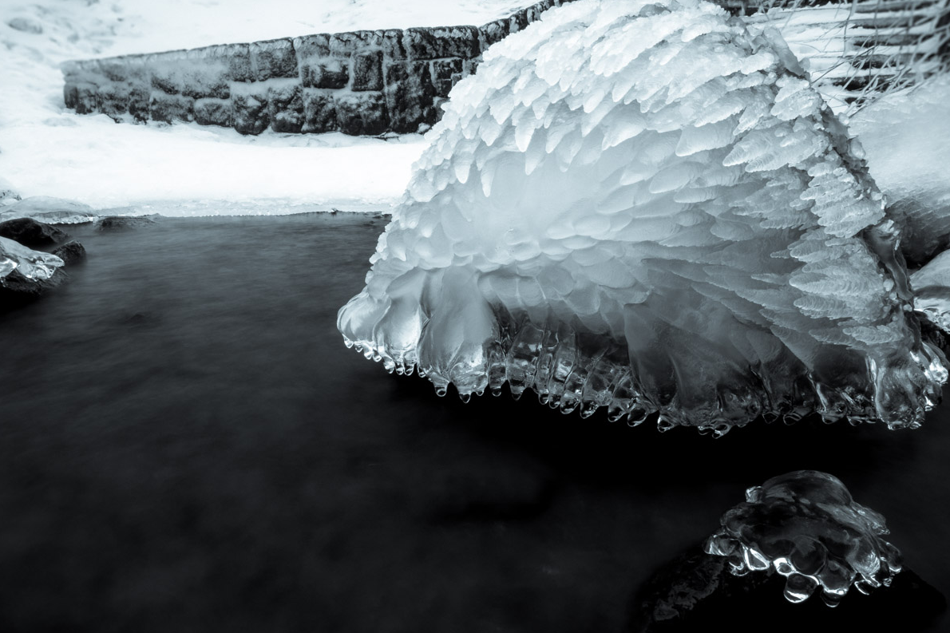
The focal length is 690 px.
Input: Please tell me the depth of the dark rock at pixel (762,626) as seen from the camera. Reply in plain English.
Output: Seen from the camera, the dark rock at pixel (762,626) lies at a depth of 71.7 centimeters.
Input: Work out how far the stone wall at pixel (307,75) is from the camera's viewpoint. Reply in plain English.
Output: The depth of the stone wall at pixel (307,75) is 426.0 centimeters.
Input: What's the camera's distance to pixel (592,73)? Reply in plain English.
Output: Judging by eye, pixel (592,73) is 99.8 centimeters from the camera.
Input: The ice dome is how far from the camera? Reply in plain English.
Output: The camera is separated from the ice dome by 98.0 centimeters.
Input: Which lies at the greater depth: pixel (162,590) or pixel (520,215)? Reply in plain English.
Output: Of pixel (162,590) and pixel (520,215), the more distant from the viewpoint is pixel (520,215).
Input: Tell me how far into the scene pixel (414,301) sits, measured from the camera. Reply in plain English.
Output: Looking through the camera, pixel (414,301) is about 114.5 centimeters away.
